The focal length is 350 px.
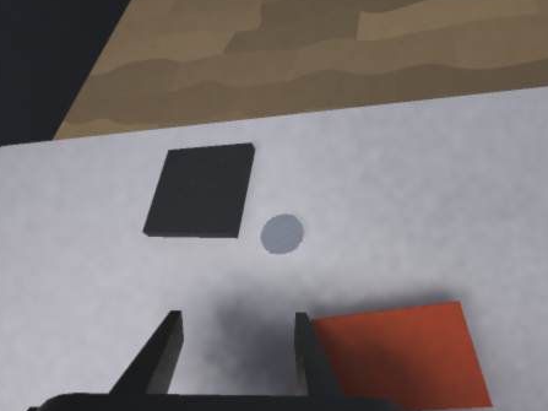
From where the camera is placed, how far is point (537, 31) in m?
0.202

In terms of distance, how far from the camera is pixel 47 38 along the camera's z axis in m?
0.577

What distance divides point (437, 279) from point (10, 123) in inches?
24.51

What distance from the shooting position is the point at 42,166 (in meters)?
0.284

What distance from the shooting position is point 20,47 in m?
0.539

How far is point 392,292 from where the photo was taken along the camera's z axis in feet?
0.511

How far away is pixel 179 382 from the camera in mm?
164

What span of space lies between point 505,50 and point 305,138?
0.119 metres

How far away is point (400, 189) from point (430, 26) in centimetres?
12.0

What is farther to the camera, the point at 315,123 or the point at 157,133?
the point at 157,133

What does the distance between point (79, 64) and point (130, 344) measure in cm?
61.9

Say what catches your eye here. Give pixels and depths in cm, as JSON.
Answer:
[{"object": "tile", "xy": [201, 192], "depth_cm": 20.9}, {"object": "block", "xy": [406, 357], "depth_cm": 12.5}, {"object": "coin", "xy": [282, 234], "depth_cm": 18.4}]

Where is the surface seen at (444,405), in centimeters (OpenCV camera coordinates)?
(5.8, 6.8, 11.5)

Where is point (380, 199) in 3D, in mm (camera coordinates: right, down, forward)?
(55, -3, 180)

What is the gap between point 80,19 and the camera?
0.633 meters

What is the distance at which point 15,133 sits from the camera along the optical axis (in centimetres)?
53.4
